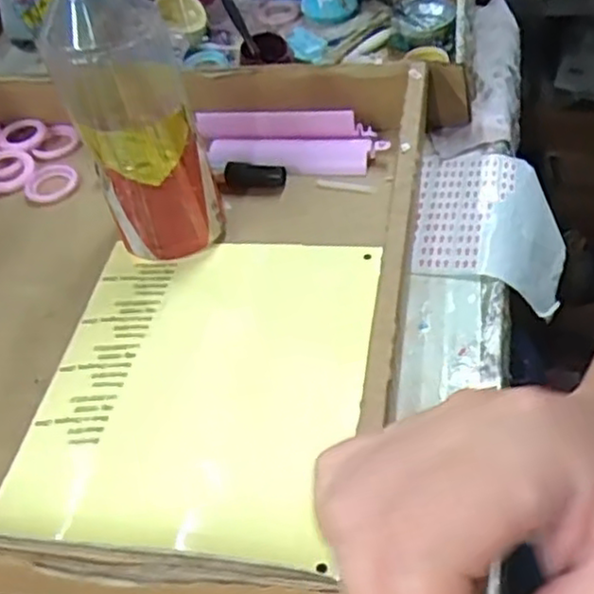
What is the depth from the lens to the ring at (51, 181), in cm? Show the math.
Opposite edges: (25, 197), (76, 171)
Real span parallel to the image plane: about 4.1 cm
Span in pixels = sqrt((76 - 25)^2 + (197 - 171)^2) = 57 px
Focal length: about 710 px
Depth = focal length * real span / span in pixels = 710 * 4.1 / 57 = 51.1 cm
